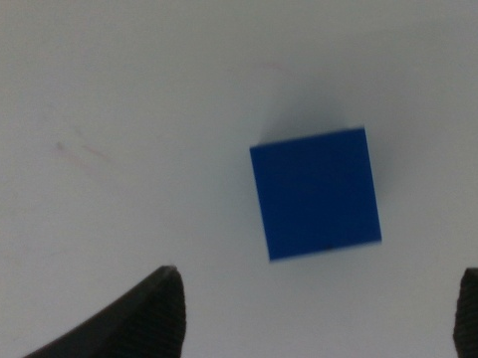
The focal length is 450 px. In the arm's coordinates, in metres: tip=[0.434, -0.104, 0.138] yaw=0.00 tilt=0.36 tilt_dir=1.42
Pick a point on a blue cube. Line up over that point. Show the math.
Blue cube: at (316, 192)
Spot straight below the gripper: (302, 256)
Gap right in the picture ≈ 0.006 m
Gap up in the picture ≈ 0.028 m
Picture right, in the arm's axes = (cos(yaw), sin(yaw)) = (cos(0.00), sin(0.00)) = (1.000, 0.000)
Picture up, in the arm's axes = (-sin(yaw), cos(yaw)) = (0.000, 1.000)
Move = gap right × picture right + gap up × picture up = 0.006 × (1.000, 0.000) + 0.028 × (0.000, 1.000) = (0.006, 0.028) m
Goal = tip + move = (0.434, -0.104) + (0.006, 0.028) = (0.440, -0.076) m
Distance to move = √(0.006² + 0.028²) = 0.029 m
Lined up already (within 0.02 m)? 0.029 ≥ 0.02, so no
